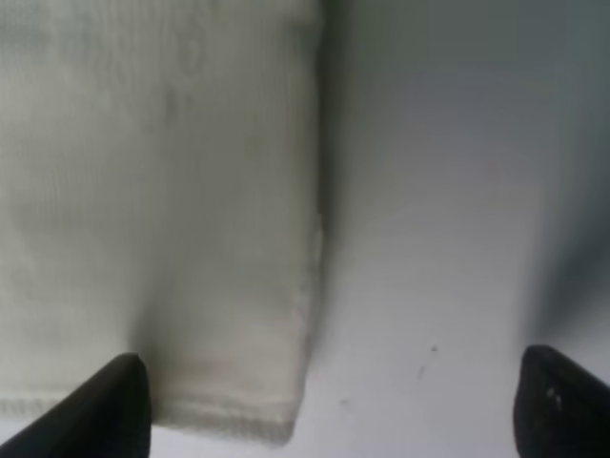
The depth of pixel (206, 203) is 5 inches.
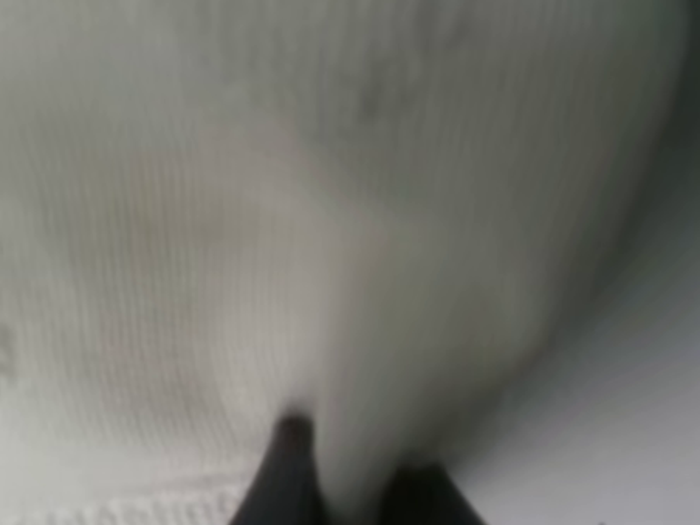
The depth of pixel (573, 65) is 4 inches.
